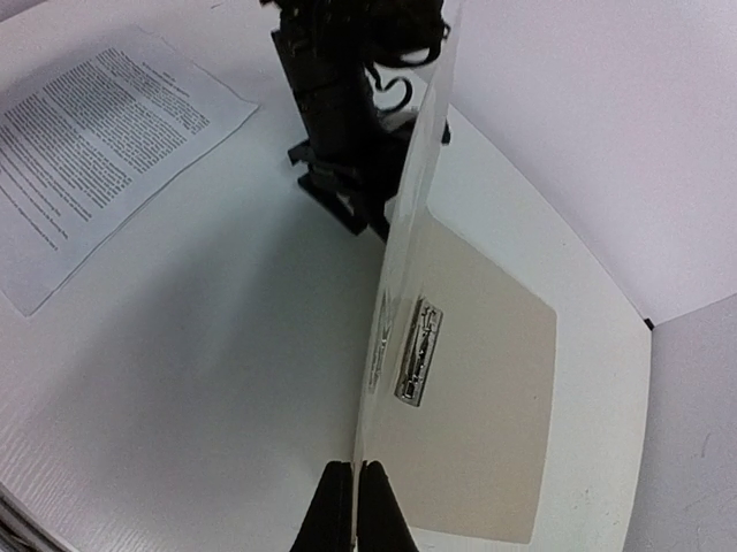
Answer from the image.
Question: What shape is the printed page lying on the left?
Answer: The printed page is rectangular.

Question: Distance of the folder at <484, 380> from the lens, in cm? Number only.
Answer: 39.4

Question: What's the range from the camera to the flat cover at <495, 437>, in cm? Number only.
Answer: 37.2

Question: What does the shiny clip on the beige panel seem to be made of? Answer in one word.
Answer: metal

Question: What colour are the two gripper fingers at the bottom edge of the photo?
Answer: black

